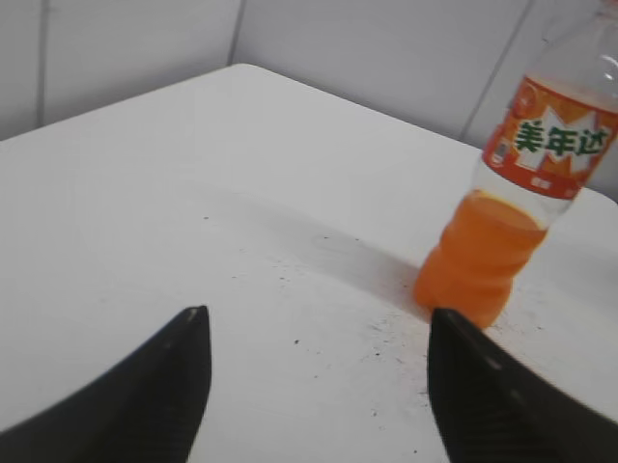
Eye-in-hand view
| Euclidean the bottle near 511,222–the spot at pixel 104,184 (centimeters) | 33.4 |
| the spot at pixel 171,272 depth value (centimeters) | 34.7 |
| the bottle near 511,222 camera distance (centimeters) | 32.9 |
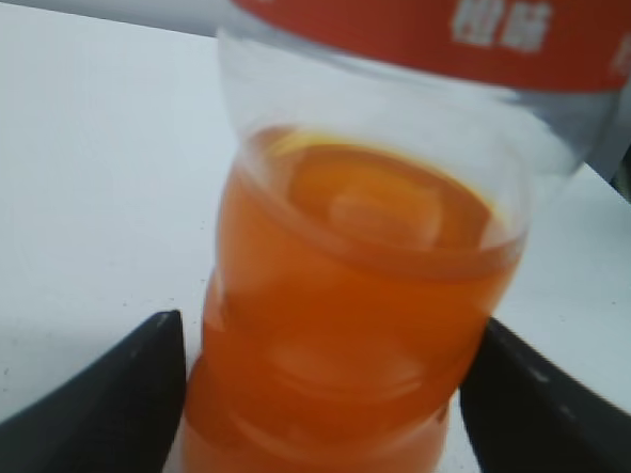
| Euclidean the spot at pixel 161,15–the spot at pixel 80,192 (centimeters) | 31.5 |
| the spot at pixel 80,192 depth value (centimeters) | 23.3 |
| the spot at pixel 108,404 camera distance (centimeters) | 7.9 |
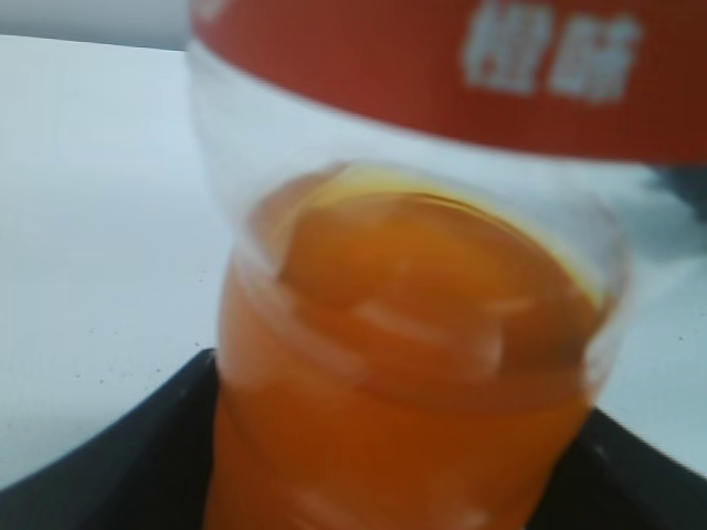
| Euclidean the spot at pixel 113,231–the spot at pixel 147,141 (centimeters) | 7.0 |
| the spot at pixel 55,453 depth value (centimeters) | 14.7 |
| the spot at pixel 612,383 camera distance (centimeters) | 18.8 |
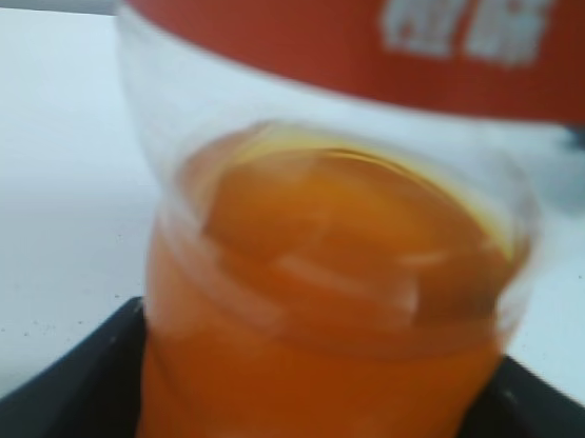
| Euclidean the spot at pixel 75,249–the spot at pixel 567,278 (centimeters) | 19.2 |
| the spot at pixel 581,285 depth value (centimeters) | 21.0 |
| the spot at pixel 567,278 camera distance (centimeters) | 21.2 |
